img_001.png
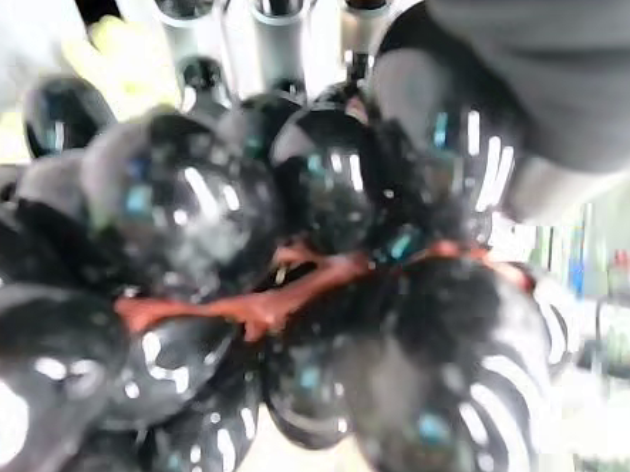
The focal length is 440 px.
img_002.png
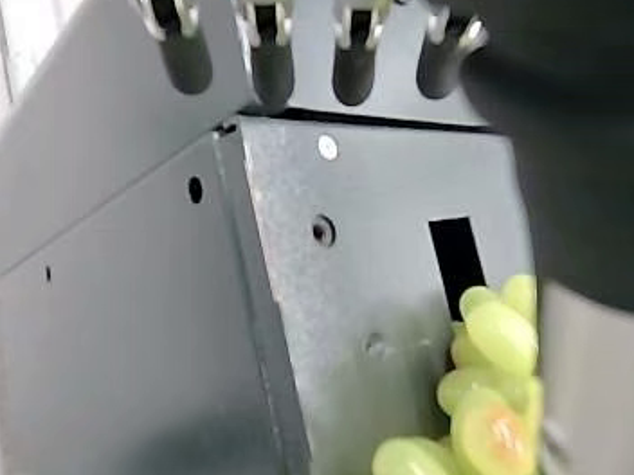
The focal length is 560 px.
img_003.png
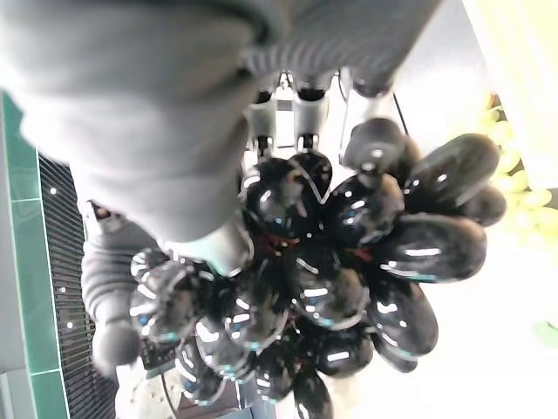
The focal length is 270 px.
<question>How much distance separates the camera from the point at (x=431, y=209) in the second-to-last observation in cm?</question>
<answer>approx. 26.6 cm</answer>
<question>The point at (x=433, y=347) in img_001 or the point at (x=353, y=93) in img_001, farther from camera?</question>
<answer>the point at (x=353, y=93) in img_001</answer>
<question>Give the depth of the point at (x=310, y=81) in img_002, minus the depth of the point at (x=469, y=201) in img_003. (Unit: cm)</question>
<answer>14.1 cm</answer>
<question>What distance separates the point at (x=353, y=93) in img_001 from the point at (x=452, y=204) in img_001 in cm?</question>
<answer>approx. 7.6 cm</answer>
